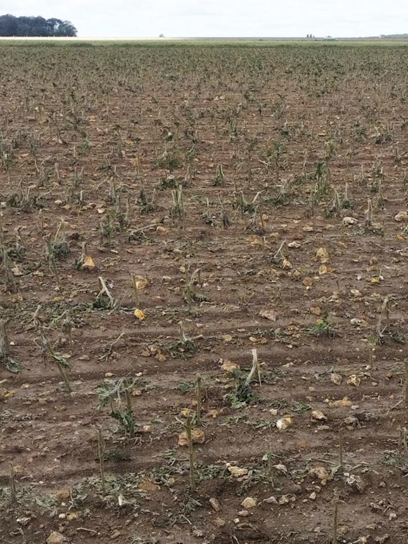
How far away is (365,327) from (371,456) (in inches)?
60.4

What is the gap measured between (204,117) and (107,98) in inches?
145

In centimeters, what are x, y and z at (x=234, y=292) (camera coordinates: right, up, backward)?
(27, -18, -547)

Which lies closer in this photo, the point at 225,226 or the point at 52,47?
the point at 225,226

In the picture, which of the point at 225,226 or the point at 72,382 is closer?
the point at 72,382

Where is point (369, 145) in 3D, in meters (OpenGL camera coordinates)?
(2.99, 2.28, -10.88)

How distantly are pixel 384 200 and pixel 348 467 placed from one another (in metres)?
5.15

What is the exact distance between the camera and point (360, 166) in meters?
9.55

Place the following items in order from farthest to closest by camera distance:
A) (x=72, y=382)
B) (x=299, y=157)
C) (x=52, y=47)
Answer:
1. (x=52, y=47)
2. (x=299, y=157)
3. (x=72, y=382)

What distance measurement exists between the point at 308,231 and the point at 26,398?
3.87 metres

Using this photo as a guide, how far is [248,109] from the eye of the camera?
14.3 m

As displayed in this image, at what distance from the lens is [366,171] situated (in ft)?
30.4

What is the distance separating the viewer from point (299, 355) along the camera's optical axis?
455cm

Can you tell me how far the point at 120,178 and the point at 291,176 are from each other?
2.47 m

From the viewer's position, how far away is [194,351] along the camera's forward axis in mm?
4596

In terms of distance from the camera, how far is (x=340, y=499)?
10.7 feet

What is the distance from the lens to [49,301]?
207 inches

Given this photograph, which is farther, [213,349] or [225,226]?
[225,226]

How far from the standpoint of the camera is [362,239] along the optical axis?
6670mm

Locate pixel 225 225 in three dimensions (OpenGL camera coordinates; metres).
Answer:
(0.24, 0.53, -6.92)

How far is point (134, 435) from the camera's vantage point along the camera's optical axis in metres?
3.72

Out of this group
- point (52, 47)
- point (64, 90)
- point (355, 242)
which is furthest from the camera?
point (52, 47)

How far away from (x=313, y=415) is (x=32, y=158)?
7.20 m
